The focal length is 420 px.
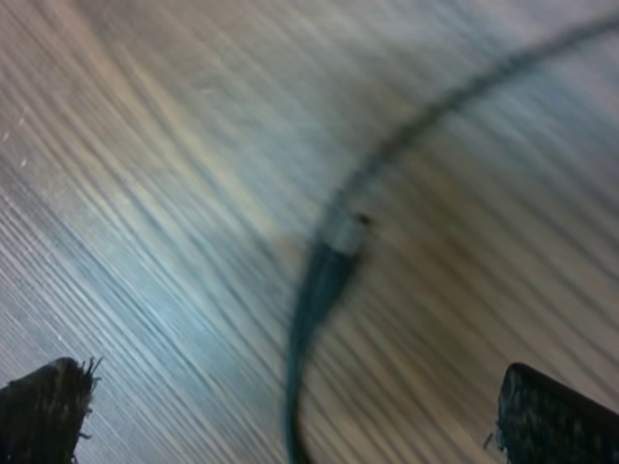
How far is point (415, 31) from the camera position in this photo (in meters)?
0.136

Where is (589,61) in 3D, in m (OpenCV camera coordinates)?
(0.087, -0.053, 0.130)

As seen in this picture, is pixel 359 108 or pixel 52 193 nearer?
pixel 359 108

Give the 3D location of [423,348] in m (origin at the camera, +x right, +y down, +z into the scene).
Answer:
(0.043, 0.044, 0.160)

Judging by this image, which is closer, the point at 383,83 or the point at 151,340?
the point at 383,83

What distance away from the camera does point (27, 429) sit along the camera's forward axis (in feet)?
0.237

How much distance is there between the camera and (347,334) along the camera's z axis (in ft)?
0.536

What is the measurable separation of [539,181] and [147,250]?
5.83 inches

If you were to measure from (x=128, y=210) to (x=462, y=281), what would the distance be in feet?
0.433

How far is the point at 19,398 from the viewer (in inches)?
2.76

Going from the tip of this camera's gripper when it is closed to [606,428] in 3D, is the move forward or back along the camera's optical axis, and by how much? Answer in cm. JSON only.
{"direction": "back", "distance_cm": 2.8}

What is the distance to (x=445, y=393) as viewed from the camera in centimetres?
16.2

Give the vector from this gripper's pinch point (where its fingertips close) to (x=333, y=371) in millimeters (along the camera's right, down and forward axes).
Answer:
(12, 22, 73)

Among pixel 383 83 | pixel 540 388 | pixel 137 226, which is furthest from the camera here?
pixel 137 226

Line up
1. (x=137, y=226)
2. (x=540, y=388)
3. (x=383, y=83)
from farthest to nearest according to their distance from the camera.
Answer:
(x=137, y=226)
(x=383, y=83)
(x=540, y=388)

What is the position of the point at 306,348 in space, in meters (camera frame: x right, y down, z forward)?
(-0.001, 0.047, 0.168)

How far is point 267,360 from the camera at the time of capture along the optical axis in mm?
172

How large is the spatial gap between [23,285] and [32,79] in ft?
0.295

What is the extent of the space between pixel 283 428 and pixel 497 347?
93mm

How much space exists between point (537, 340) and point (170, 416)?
155 mm

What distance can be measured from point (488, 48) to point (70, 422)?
0.153 m

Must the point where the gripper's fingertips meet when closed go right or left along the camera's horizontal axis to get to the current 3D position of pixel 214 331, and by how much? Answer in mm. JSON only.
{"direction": "left", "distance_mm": 37}

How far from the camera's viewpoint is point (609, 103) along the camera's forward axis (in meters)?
0.132

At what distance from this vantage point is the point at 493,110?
138mm

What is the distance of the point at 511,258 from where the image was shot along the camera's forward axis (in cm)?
14.7

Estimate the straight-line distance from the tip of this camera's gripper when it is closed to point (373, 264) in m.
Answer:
0.070
